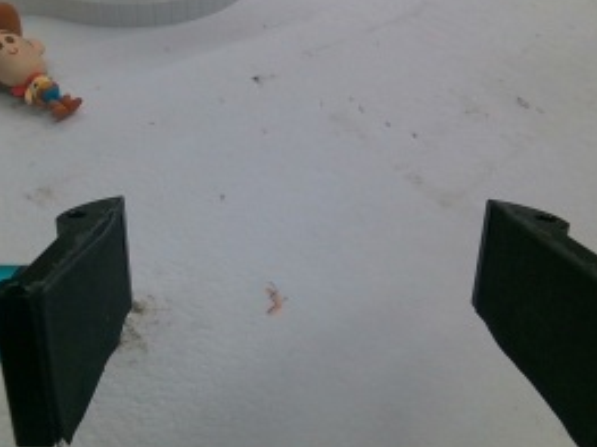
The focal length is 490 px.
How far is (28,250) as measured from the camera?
0.590 feet

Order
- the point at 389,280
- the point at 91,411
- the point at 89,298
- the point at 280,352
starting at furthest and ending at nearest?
the point at 389,280, the point at 280,352, the point at 91,411, the point at 89,298

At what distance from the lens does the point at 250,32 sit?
12.26 inches

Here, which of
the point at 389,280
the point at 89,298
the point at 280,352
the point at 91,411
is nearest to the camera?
the point at 89,298

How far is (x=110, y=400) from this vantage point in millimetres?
148

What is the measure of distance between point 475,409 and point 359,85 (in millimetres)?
184

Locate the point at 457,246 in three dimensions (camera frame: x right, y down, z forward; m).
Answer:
(0.065, 0.009, 0.209)

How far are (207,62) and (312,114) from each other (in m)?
0.07

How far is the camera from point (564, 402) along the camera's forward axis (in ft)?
0.28

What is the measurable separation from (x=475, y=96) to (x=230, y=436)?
23.0 centimetres

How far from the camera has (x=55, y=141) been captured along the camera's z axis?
222mm

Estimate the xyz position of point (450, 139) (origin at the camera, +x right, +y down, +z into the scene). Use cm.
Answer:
(7.7, -4.3, 25.8)

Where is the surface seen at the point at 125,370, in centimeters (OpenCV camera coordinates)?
(-5.5, 4.7, 15.5)

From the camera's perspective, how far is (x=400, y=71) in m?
0.30

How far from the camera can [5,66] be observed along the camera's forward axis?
22.6 cm

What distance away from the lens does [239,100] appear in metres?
0.26

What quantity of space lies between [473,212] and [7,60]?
23.1 cm

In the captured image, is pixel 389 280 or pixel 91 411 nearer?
pixel 91 411

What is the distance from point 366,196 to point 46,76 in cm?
16.8

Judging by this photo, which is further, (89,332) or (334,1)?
(334,1)

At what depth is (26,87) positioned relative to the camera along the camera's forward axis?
0.23 m

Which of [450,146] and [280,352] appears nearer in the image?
[280,352]
